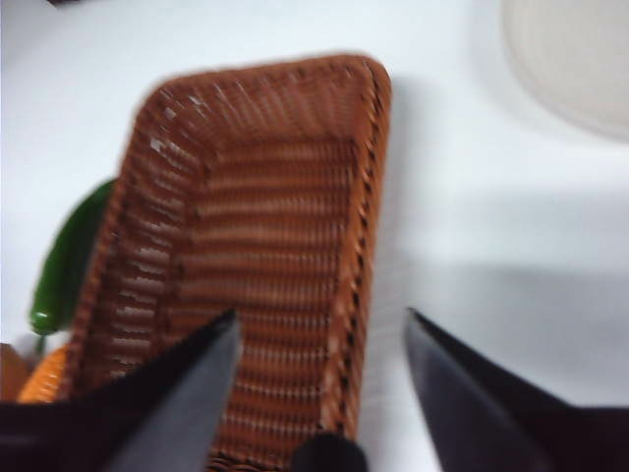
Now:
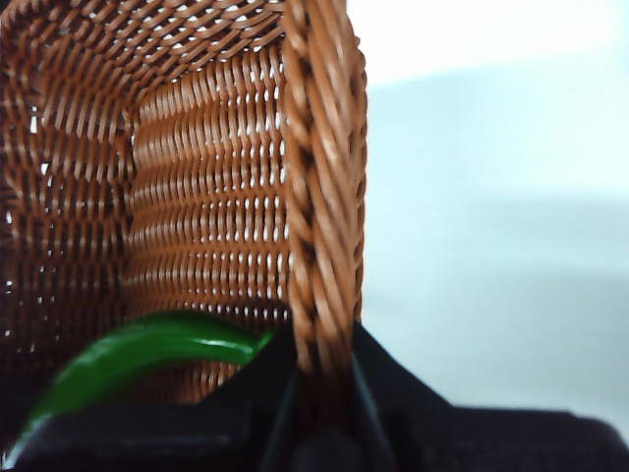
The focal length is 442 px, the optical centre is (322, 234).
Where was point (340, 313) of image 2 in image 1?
moved
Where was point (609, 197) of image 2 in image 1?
[453, 177]
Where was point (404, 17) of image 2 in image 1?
[284, 22]
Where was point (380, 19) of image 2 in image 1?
[264, 24]
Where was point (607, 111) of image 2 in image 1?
[452, 103]
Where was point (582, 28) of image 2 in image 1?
[433, 30]
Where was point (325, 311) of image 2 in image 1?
moved
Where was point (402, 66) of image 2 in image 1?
hidden
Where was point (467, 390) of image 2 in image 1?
hidden
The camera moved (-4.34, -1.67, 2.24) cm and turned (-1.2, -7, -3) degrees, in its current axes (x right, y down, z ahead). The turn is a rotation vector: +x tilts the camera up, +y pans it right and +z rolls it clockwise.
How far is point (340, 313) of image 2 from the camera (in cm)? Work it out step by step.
Match in image 1: it moved, so can't triangulate
Depth by eye ~ 9.3 cm
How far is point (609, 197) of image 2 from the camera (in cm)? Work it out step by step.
Match in image 1: (453, 177)
Lens distortion: small
Without the rotation = (453, 177) rotated by (1.2, 7, 3) degrees = (518, 173)
Disparity in x = 518 - 609 = -91 px
Pixels from centre = 518 - 322 = 196 px
Depth = (focal length * move right - pixels from centre * move ahead) / disparity = (442 * (-4.34) - 196 * 2.24) / (-91) = (-1918.28 - 439.04) / (-91) = -2357.32 / (-91) = 25.9 cm
